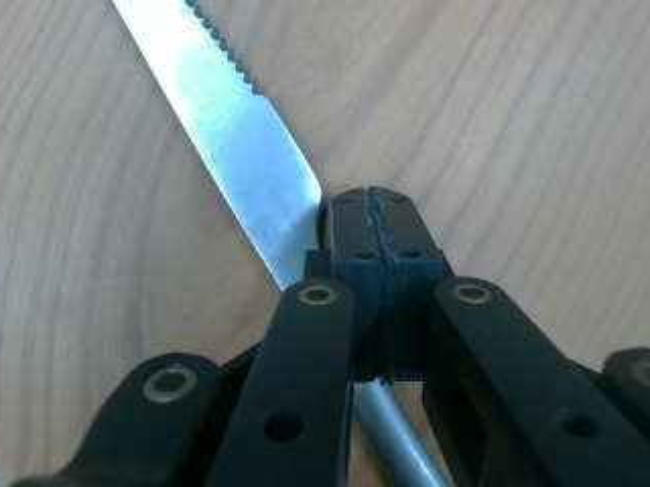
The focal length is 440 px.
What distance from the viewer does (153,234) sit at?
10.9cm

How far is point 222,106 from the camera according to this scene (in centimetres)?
10.6

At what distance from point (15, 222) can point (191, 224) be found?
0.138 ft

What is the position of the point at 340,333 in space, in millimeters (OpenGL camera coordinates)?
(2, -13, -65)

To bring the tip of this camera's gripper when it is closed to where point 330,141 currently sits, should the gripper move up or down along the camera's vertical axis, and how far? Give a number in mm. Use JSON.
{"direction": "up", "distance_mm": 21}

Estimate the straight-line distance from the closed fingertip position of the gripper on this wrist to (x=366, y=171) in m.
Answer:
0.014

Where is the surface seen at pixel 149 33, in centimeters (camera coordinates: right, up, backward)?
(-4.1, 4.9, -10.4)

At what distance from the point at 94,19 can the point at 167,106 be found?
0.026 m

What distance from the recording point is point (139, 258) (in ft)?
0.357

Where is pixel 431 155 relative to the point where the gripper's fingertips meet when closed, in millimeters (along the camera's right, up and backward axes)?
(19, 17, -2)

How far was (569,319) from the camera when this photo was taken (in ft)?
0.370

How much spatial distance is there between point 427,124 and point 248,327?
67 mm

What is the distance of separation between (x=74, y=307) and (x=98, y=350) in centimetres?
1.2

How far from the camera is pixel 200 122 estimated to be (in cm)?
10.6

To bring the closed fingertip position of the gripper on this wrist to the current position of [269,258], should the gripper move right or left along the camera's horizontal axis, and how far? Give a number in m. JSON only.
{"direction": "left", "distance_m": 0.021}

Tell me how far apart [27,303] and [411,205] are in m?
0.095

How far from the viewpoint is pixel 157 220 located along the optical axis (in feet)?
0.356

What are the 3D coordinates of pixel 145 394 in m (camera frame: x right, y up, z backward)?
(-0.023, -0.020, -0.058)

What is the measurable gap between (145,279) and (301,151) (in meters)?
0.050

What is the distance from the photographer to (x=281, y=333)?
65 millimetres

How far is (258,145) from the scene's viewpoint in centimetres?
10.7

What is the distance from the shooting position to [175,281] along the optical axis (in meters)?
0.110
